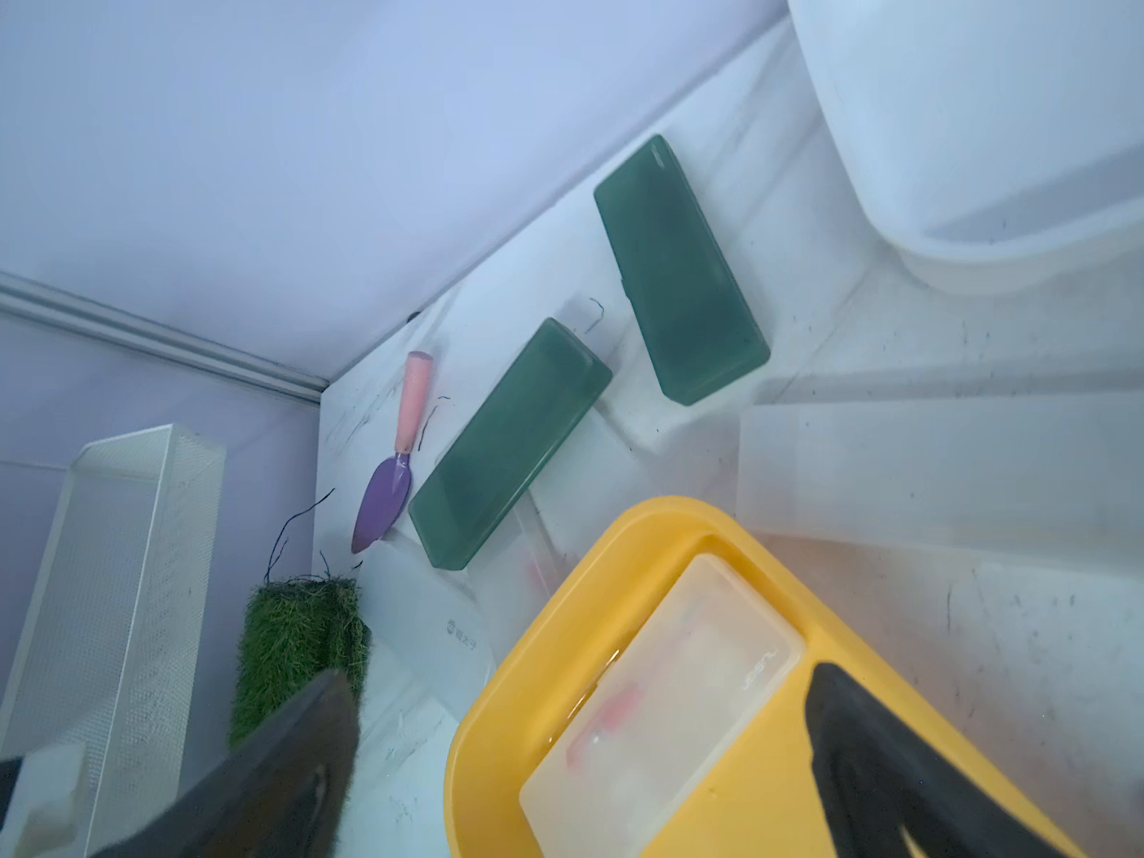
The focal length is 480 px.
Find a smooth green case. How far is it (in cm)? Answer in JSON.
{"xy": [703, 337], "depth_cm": 31.3}
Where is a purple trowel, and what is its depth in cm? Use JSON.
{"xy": [388, 490], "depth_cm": 52.1}
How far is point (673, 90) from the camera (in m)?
0.427
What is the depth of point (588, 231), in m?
0.436
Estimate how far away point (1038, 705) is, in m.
0.202
